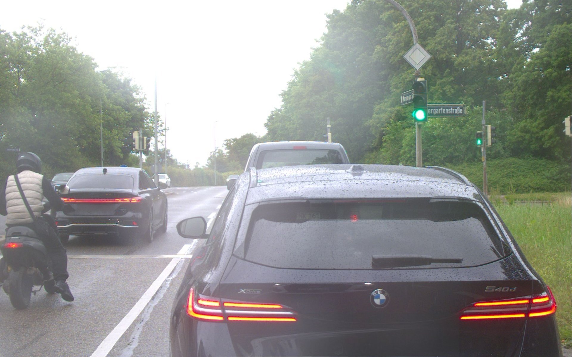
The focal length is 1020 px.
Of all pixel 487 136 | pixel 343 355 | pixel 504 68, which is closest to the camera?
pixel 343 355

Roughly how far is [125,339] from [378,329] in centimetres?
490

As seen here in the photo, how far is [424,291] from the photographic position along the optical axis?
13.9 ft

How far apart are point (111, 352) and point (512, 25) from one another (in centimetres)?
4737

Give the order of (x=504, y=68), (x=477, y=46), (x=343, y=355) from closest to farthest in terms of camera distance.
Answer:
1. (x=343, y=355)
2. (x=504, y=68)
3. (x=477, y=46)

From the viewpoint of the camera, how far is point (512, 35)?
174 feet

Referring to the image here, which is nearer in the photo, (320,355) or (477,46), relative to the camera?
(320,355)

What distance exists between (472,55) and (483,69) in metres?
7.50

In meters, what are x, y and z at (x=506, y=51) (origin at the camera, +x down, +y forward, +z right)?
(-6.41, 53.47, 11.64)

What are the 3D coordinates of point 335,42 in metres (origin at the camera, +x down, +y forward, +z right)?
(-8.99, 69.79, 3.49)

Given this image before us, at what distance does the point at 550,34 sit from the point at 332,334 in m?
48.6

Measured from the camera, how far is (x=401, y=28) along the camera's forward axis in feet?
215

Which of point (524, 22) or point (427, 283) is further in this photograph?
point (524, 22)

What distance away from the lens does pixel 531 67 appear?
49746mm

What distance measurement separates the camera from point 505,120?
50.6 meters

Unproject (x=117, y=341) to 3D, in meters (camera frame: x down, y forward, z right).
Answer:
(1.44, 8.87, -1.45)

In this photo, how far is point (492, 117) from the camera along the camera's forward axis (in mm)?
50905

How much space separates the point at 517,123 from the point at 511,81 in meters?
7.11

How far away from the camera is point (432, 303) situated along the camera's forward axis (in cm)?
425

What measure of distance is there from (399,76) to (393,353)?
196 ft

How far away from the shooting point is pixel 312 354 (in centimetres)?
426

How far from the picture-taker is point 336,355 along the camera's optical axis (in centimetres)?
424

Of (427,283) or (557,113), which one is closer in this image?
(427,283)
